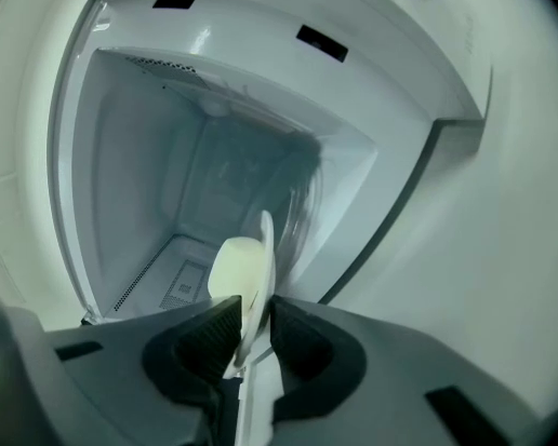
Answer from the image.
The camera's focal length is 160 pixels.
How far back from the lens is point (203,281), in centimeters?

29.9 centimeters

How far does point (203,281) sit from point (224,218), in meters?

0.149 meters

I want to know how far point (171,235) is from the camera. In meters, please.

0.319 meters

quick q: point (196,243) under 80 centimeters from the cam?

yes

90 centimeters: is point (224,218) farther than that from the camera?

no

